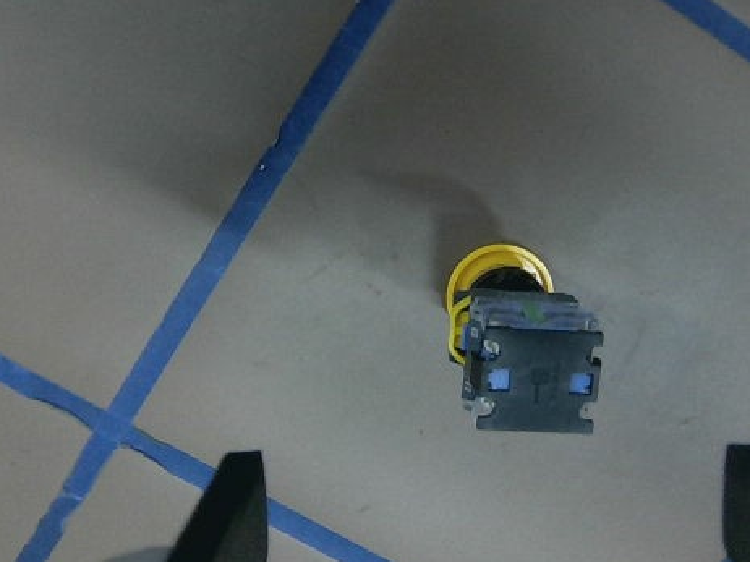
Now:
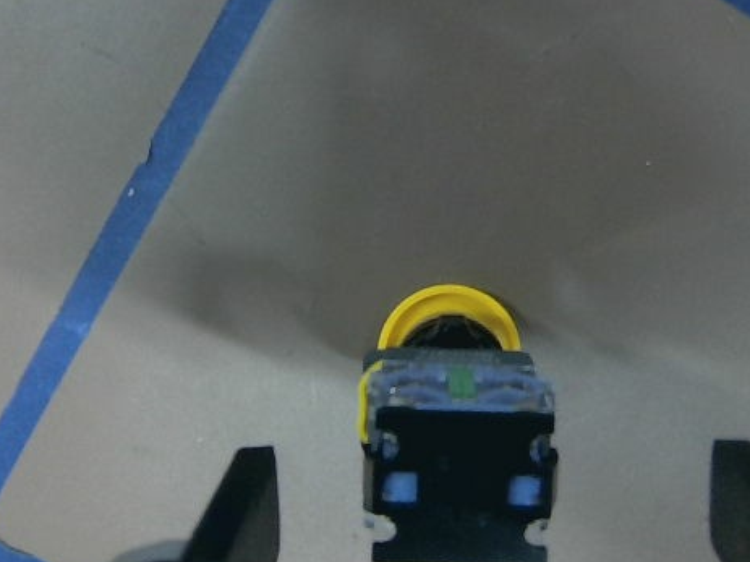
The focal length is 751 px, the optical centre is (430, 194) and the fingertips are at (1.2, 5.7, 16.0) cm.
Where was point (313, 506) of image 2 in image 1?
[390, 407]
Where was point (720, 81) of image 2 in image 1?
[708, 98]
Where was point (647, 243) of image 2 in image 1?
[646, 218]
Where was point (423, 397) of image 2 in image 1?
[511, 321]
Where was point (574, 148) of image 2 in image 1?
[598, 145]
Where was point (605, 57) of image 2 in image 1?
[625, 77]
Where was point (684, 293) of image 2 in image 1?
[673, 255]
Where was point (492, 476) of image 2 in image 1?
[559, 373]
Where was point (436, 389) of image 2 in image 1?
[517, 316]
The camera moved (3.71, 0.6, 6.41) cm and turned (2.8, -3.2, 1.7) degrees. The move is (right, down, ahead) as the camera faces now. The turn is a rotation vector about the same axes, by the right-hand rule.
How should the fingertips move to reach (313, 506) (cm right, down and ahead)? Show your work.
In image 1: (390, 407)
Lens distortion: small
Corrected for the turn = (390, 407) rotated by (-2.8, 3.2, -1.7) degrees = (439, 447)
Parallax in x = 439 - 313 = 126 px
Pixels from centre = 439 - 430 = 9 px
Depth = (focal length * move right - pixels from centre * move ahead) / parallax = (751 * 3.71 - 9 * 6.41) / 126 = (2786.21 - 57.69) / 126 = 2728.52 / 126 = 21.7 cm
Right of the camera = (x - centre x) * depth / focal length = (313 - 430) * 21.7 / 751 = -3.4 cm
Down from the camera = (y - centre y) * depth / focal length = (506 - 194) * 21.7 / 751 = 9.0 cm
From the fingertips = (right, down, depth) - fingertips = (-3.4, 9.0, 21.7) - (1.2, 5.7, 16.0) = (-4.6, 3.3, 5.7) cm
Between the fingers? no
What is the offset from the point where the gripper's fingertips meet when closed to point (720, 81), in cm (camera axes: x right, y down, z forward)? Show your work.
In image 1: (708, 98)
Lens distortion: small
Corrected for the turn = (708, 98) rotated by (-2.8, 3.2, -1.7) degrees = (753, 124)
Parallax in y = 124 - 81 = 43 px
Pixels from centre = 124 - 194 = -70 px
Depth = (focal length * move down - pixels from centre * move ahead) / parallax = (751 * 0.6 - (-70) * 6.41) / 43 = (450.6 - (-448.7)) / 43 = 899.3 / 43 = 20.9 cm
Right of the camera = (x - centre x) * depth / focal length = (720 - 430) * 20.9 / 751 = 8.1 cm
Down from the camera = (y - centre y) * depth / focal length = (81 - 194) * 20.9 / 751 = -3.1 cm
From the fingertips = (right, down, depth) - fingertips = (8.1, -3.1, 20.9) - (1.2, 5.7, 16.0) = (6.9, -8.8, 4.9) cm
Between the fingers? no
